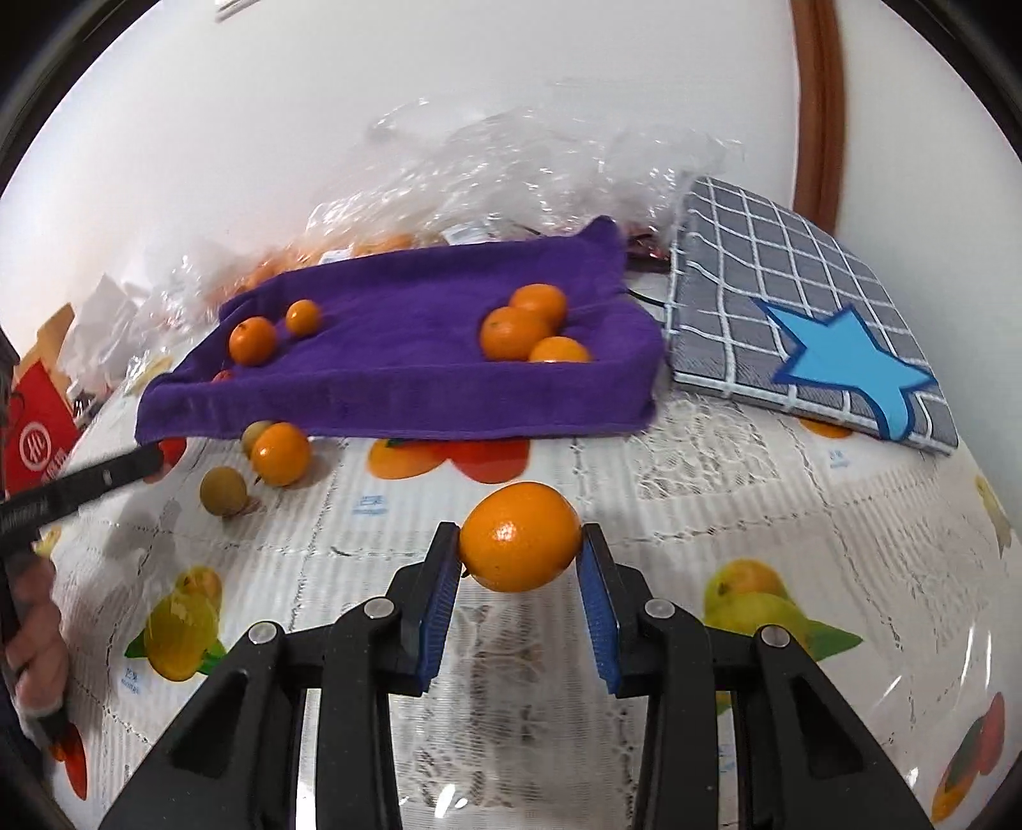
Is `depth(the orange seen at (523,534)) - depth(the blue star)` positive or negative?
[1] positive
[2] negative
2

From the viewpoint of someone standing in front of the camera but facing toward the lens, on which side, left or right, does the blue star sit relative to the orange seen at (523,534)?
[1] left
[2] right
1

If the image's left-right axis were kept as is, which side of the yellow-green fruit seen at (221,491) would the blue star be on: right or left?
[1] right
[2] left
1

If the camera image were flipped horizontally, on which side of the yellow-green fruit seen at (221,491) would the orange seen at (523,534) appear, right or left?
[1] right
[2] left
2

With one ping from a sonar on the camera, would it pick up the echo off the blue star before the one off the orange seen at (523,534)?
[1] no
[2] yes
1

